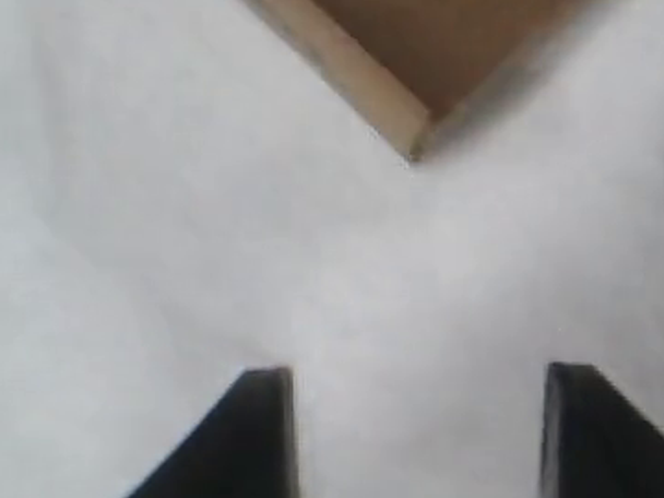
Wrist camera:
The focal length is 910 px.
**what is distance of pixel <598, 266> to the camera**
252 millimetres

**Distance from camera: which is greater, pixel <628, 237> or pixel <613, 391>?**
pixel <628, 237>

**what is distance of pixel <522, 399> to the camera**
250 millimetres

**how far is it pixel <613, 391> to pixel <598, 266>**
154 millimetres

